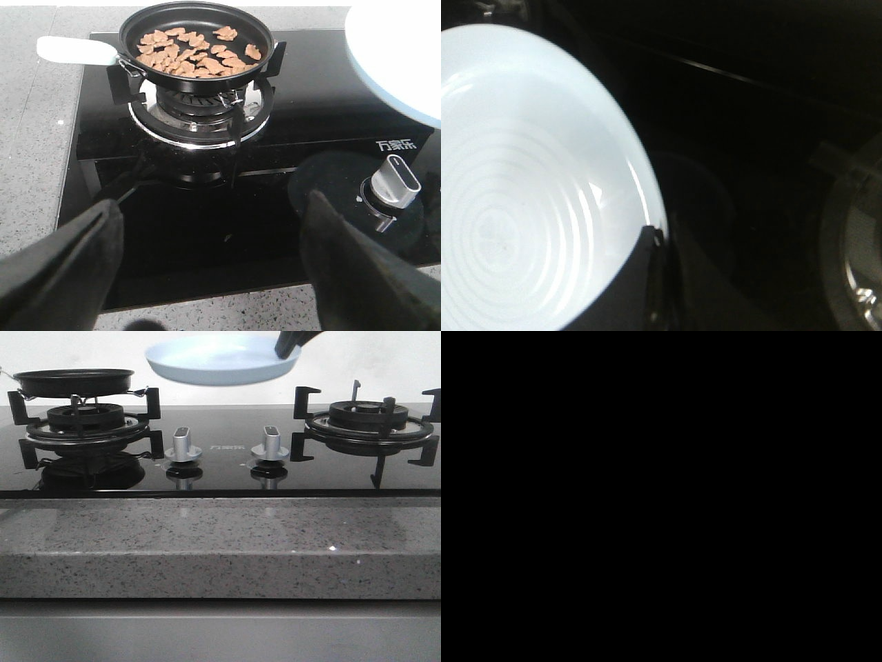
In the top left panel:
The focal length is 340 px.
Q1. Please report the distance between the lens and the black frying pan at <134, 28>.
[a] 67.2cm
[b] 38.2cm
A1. b

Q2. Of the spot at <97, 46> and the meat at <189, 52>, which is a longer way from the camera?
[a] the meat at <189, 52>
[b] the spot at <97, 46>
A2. a

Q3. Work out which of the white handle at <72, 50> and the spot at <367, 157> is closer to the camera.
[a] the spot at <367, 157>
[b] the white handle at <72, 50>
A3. b

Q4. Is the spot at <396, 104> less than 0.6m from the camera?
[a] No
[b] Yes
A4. b

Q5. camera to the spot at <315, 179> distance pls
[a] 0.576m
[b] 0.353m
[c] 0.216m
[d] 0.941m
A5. b

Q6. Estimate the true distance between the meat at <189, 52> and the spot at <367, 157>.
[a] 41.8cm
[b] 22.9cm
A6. b

